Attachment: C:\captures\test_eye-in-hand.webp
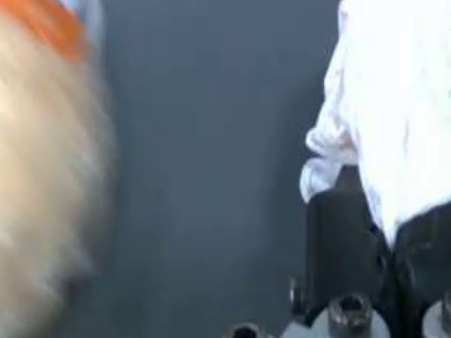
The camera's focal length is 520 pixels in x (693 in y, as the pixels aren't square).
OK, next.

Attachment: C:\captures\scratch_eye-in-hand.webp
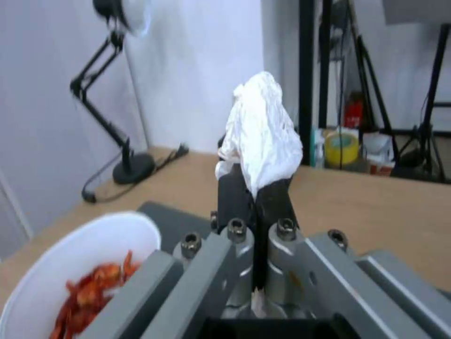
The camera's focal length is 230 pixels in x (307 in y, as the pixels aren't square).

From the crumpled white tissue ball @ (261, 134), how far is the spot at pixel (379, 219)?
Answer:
48.4 cm
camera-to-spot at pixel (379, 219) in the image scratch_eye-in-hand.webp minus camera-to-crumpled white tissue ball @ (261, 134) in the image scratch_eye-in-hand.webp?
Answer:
36.0 cm
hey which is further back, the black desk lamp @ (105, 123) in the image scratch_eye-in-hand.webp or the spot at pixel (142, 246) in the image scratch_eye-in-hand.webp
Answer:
The black desk lamp @ (105, 123) in the image scratch_eye-in-hand.webp
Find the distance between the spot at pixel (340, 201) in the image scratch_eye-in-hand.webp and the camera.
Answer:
54.5 cm
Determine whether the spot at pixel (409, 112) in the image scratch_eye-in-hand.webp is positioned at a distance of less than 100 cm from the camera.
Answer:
Nope
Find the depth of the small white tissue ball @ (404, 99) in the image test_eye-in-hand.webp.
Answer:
11.9 cm
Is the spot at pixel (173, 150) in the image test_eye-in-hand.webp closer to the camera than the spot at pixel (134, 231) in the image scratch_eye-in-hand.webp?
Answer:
Yep
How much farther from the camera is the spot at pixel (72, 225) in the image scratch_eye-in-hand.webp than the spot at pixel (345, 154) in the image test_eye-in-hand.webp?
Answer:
48.8 cm
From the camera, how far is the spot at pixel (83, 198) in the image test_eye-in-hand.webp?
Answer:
13.0 cm
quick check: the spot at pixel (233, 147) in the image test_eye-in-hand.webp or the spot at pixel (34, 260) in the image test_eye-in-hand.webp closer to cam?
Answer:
The spot at pixel (34, 260) in the image test_eye-in-hand.webp
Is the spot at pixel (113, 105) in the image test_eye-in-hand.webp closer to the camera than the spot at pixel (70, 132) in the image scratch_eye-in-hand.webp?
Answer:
Yep
